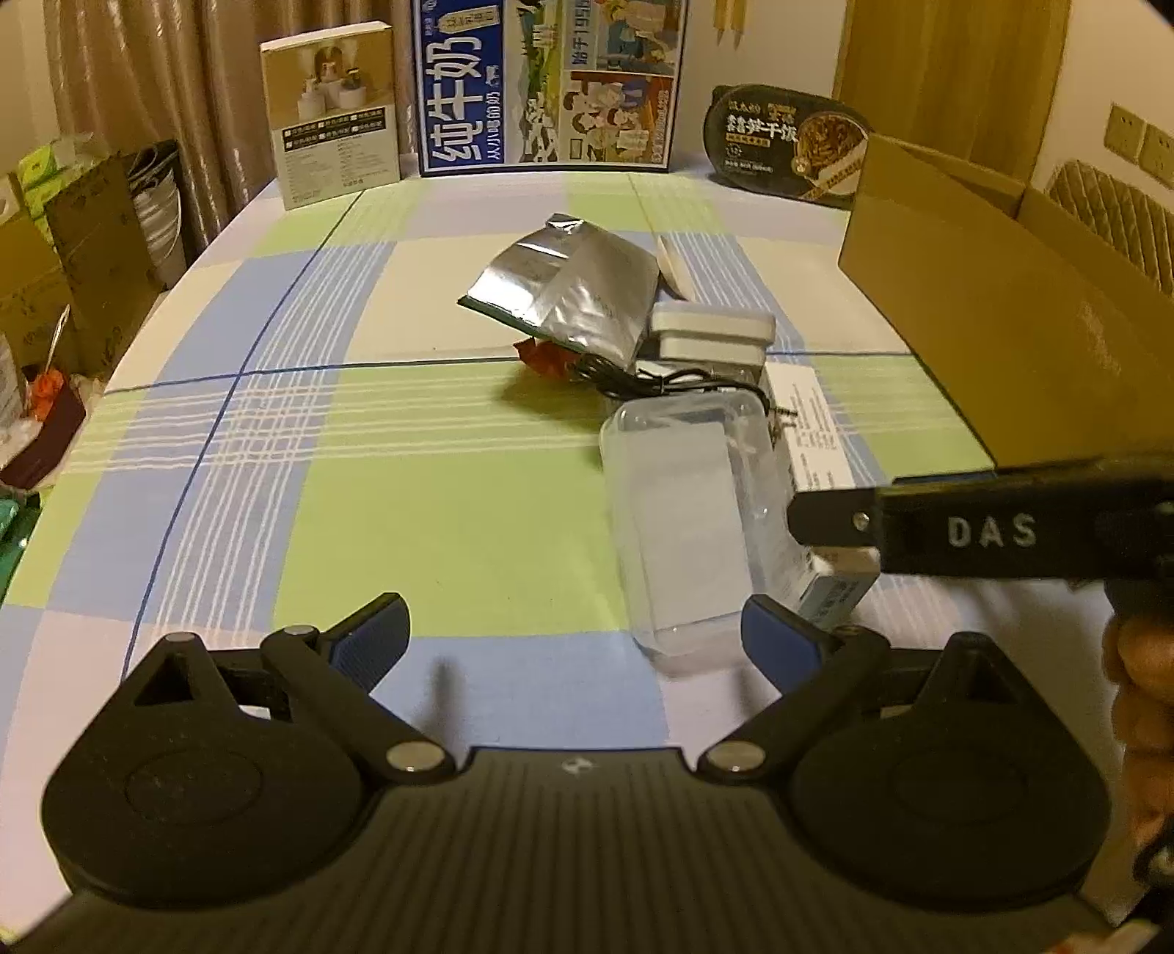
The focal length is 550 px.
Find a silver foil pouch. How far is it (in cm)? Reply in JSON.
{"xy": [577, 286], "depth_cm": 25.5}
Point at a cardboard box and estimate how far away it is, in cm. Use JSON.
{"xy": [931, 253], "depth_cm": 29.6}
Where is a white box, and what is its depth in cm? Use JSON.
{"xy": [328, 81], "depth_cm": 39.4}
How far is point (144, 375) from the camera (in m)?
0.291
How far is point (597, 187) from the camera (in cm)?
50.6
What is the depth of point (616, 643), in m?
0.192
